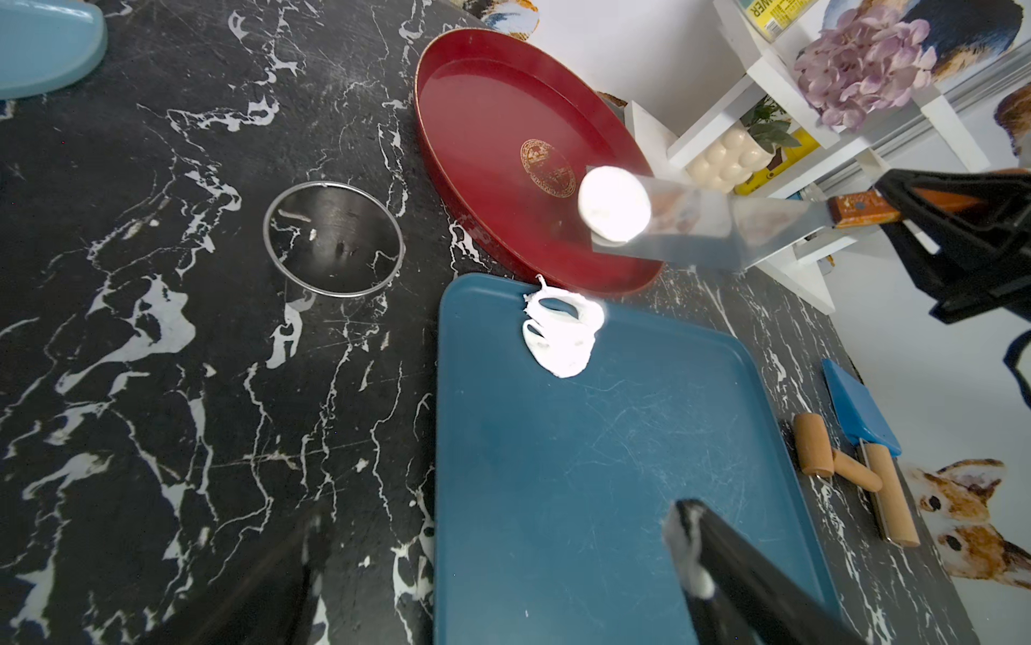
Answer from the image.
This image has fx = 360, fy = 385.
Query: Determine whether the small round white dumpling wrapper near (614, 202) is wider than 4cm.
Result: Yes.
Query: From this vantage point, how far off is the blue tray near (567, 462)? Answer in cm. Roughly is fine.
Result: Estimated at 25cm.
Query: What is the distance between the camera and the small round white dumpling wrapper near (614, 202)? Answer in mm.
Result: I'd estimate 276mm.
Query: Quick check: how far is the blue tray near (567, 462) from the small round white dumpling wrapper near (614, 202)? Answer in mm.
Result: I'd say 182mm.
